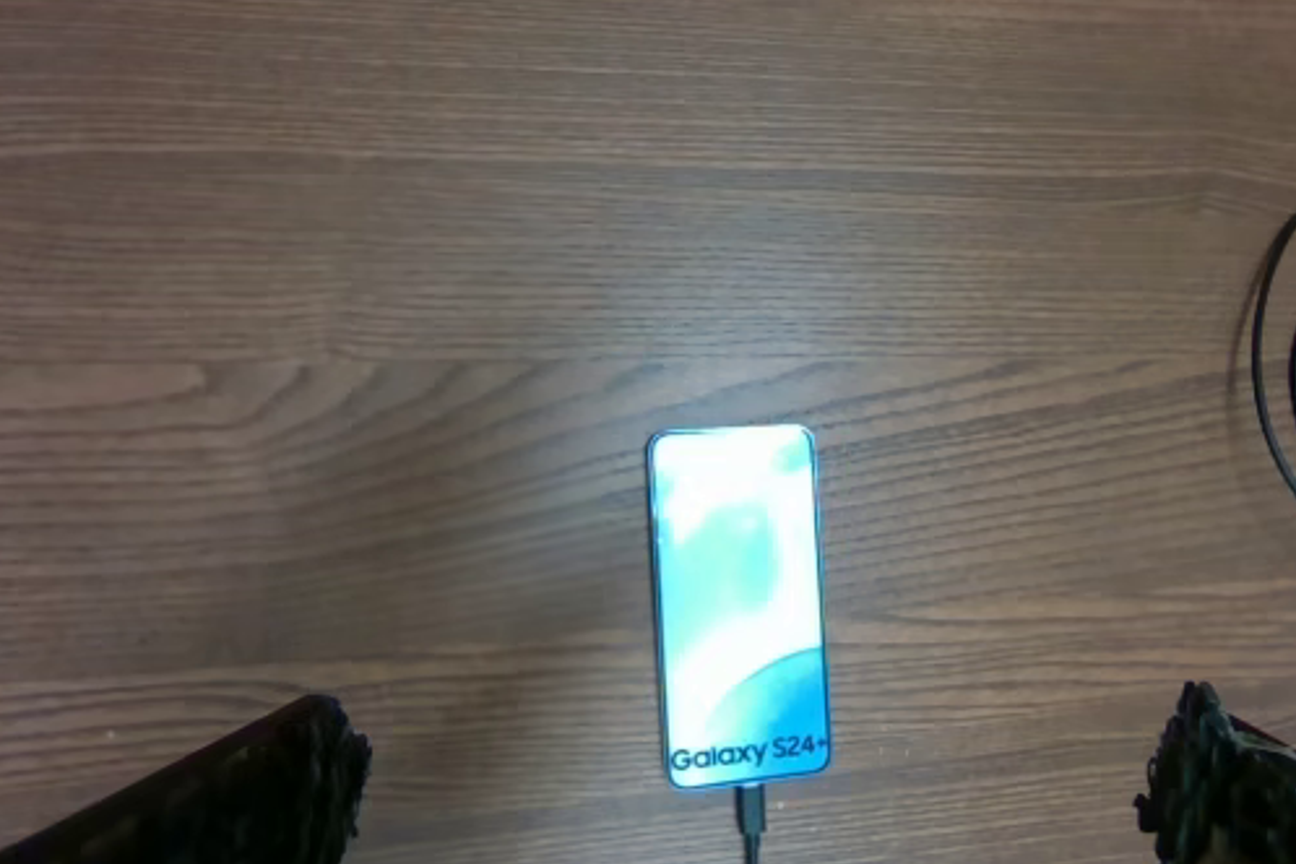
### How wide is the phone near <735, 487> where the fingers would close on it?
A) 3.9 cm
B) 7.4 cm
B) 7.4 cm

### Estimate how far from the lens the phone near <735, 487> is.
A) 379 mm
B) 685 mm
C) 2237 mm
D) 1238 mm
A) 379 mm

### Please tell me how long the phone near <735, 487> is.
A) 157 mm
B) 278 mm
A) 157 mm

